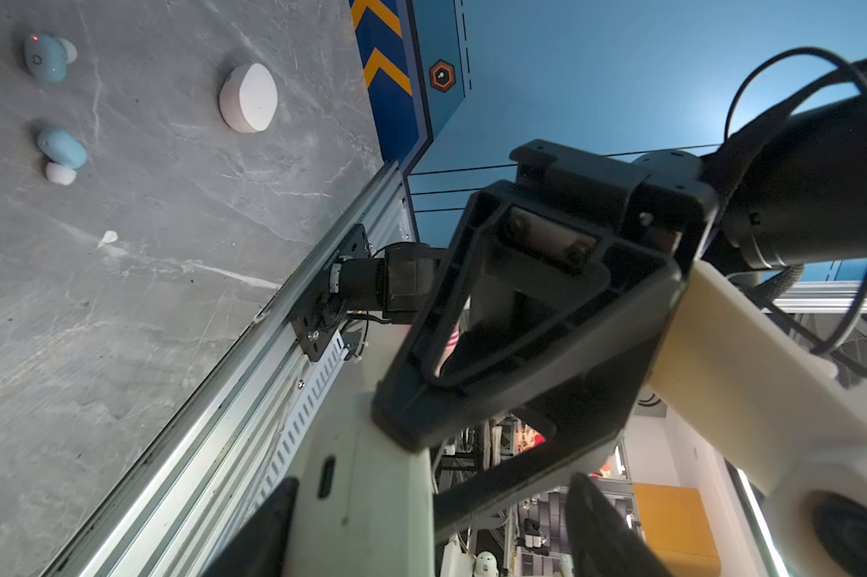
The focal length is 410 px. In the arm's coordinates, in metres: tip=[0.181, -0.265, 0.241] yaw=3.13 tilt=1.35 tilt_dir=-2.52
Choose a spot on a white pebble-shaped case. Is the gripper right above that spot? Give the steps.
White pebble-shaped case: pixel (248, 98)
Going straight down, the gripper lands: left of the picture
Error right in the picture ~ 0.167 m
Error up in the picture ~ 0.217 m
Picture right, in the arm's axes = (cos(yaw), sin(yaw)) = (cos(3.13), sin(3.13)) = (-1.000, 0.012)
Picture up, in the arm's axes = (-sin(yaw), cos(yaw)) = (-0.012, -1.000)
Move = error right * picture right + error up * picture up = 0.167 * (-1.000, 0.012) + 0.217 * (-0.012, -1.000) = (-0.170, -0.215) m
Goal = tip + move = (0.181, -0.265) + (-0.170, -0.215) = (0.011, -0.480) m
Length of the move = sqrt((-0.170)**2 + (-0.215)**2) = 0.274 m
Lined up (within 0.02 m)? 0.274 >= 0.02, so no
